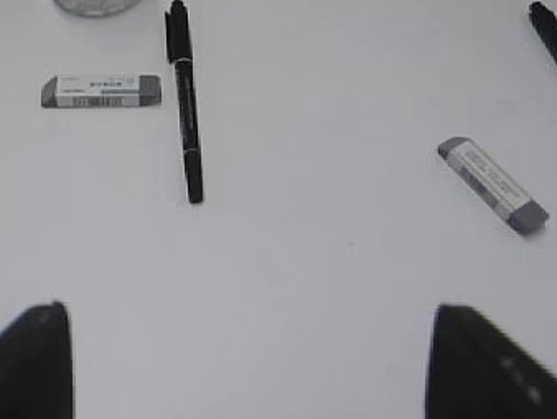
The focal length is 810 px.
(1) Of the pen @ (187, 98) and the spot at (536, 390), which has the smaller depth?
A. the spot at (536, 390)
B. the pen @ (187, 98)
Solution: A.
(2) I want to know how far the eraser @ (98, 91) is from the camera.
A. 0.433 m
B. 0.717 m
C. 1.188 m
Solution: A.
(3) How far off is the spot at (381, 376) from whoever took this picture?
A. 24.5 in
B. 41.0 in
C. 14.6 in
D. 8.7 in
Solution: C.
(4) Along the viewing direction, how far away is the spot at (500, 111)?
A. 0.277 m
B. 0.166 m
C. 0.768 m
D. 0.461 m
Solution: D.
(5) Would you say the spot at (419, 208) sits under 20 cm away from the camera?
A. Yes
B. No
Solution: B.
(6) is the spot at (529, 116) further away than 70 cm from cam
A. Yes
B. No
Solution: B.
